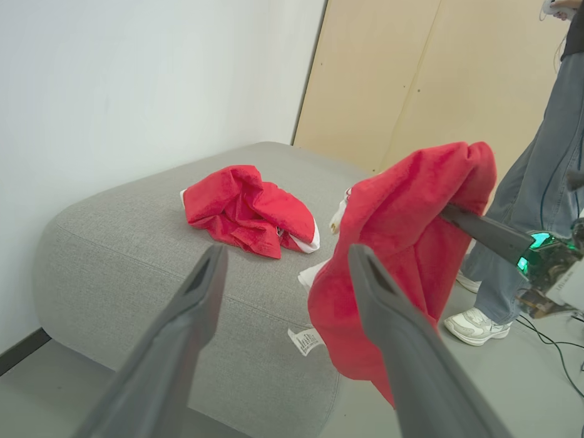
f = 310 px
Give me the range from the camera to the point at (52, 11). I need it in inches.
about 16.0 in
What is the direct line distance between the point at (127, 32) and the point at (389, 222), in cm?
about 60.1 cm
